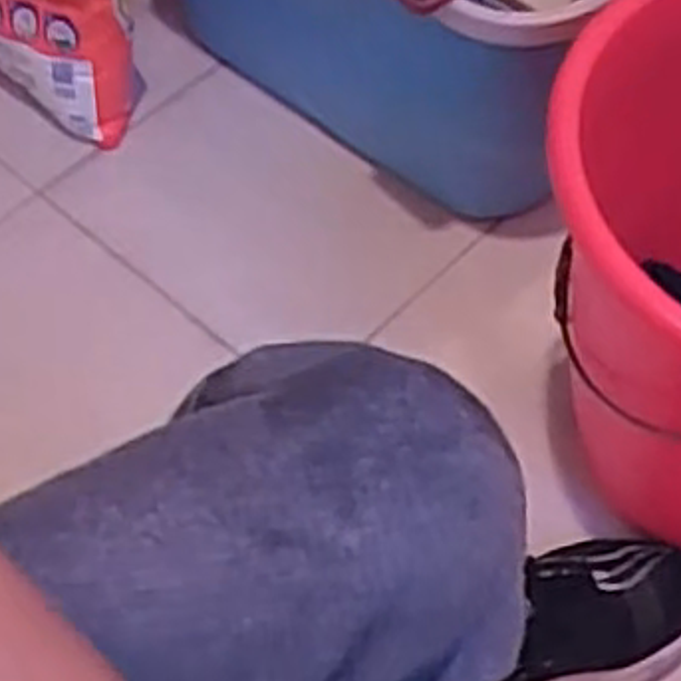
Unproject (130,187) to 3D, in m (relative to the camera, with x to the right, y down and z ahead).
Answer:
(-0.181, -0.133, 1.113)

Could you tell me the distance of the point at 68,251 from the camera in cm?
108.8

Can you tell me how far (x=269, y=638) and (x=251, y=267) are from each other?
26.94 inches

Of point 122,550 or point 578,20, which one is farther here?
point 578,20

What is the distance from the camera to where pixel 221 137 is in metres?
1.130

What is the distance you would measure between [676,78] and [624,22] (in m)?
0.081

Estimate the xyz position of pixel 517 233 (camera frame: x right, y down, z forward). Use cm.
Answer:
(15.2, -9.2, 107.1)

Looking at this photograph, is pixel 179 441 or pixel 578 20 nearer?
pixel 179 441

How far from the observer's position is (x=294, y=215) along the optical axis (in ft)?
3.474

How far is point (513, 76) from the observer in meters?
0.878

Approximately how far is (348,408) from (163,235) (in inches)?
27.77

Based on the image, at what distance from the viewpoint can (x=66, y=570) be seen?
1.232 ft

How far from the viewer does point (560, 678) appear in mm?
811

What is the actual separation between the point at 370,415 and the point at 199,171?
0.759 metres

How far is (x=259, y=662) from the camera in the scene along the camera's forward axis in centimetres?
36.8

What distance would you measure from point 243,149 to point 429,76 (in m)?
0.232

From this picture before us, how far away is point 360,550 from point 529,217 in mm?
737

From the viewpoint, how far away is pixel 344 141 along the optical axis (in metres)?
1.101

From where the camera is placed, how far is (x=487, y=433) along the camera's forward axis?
1.304 feet

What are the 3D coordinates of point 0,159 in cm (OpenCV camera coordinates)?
(-29.4, -15.8, 113.0)

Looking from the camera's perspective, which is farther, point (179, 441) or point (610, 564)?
point (610, 564)
